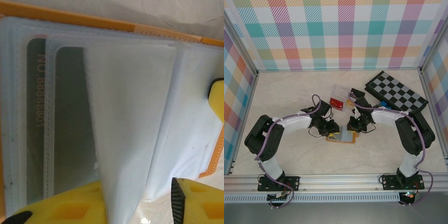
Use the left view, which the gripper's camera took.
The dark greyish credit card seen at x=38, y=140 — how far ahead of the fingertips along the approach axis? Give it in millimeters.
Approx. 6 millimeters
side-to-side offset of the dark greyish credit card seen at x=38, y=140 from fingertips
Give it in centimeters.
4.5 centimeters left
